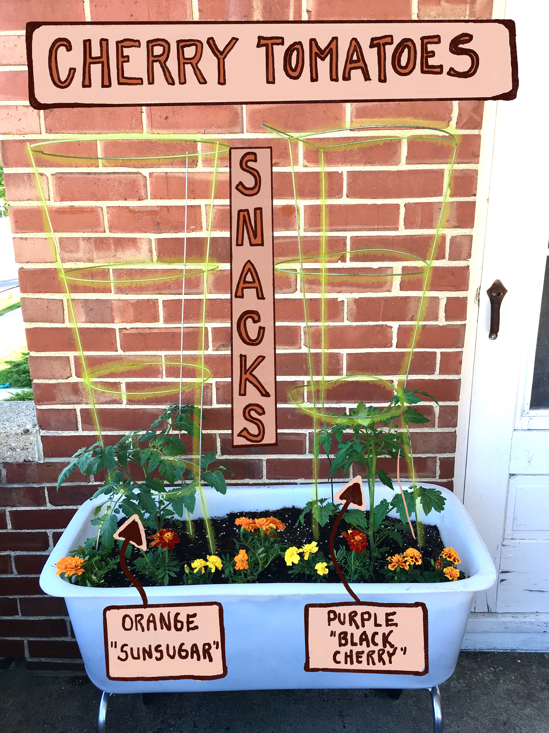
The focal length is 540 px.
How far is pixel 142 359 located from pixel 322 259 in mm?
620

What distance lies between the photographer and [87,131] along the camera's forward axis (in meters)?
1.49

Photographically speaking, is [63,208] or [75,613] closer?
[75,613]

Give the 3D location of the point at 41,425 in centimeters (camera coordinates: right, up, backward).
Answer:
(-74, -19, -171)

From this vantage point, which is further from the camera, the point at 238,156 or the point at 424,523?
the point at 424,523

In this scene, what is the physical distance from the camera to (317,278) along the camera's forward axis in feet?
5.17

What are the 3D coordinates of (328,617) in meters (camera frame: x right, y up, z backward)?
(0.13, -0.59, -1.27)

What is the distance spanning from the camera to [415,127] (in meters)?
1.48

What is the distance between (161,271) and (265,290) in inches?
14.7

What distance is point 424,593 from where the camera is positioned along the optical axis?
1243 millimetres

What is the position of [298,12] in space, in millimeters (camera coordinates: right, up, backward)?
(64, 923, -1408)

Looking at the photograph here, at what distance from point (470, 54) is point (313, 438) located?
1.15 metres

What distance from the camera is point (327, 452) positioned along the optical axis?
54.9 inches

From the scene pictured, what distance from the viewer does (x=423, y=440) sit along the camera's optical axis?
1.71m

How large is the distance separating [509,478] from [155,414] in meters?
1.18

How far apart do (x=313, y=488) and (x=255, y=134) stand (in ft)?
3.41

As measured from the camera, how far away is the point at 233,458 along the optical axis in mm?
1721

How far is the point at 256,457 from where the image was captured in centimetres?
173

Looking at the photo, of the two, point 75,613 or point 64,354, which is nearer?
point 75,613

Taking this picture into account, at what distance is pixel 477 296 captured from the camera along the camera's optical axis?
1.64 meters

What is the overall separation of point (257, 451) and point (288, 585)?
53 cm
